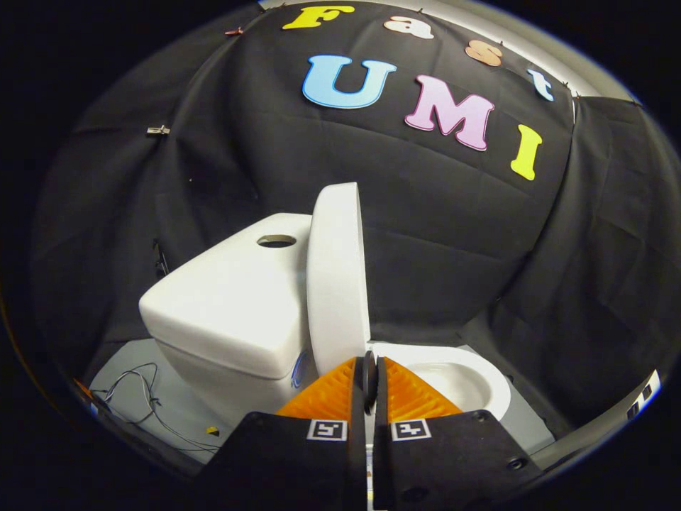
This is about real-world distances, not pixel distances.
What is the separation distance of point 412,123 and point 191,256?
1052mm

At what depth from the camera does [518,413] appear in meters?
0.56

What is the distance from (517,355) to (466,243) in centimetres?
75.8

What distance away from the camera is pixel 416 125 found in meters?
0.66

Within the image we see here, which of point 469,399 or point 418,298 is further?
point 418,298

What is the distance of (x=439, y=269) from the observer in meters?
0.89

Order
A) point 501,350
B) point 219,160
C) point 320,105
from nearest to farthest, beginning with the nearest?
point 320,105, point 219,160, point 501,350

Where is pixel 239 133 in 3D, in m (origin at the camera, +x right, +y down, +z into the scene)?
(-0.370, -0.488, 0.650)

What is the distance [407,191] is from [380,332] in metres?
0.73

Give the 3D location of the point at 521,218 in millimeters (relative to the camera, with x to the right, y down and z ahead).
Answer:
(804, -204, 802)

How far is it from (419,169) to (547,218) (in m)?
0.77

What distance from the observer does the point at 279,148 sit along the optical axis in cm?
68.1

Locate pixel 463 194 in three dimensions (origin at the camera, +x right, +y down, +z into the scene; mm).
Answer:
(453, -269, 758)

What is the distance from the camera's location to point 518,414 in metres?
0.55

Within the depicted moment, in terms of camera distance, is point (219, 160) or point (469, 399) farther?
point (219, 160)

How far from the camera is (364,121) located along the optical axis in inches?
25.57

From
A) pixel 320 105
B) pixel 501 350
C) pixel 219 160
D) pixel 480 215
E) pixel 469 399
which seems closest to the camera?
pixel 469 399

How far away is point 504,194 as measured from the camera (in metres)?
0.76

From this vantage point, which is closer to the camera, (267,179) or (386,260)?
(267,179)

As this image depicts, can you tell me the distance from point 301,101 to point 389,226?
61.0cm

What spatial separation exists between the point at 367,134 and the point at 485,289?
949 millimetres

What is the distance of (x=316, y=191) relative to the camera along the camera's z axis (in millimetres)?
748

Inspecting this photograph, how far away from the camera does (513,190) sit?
2.455 feet
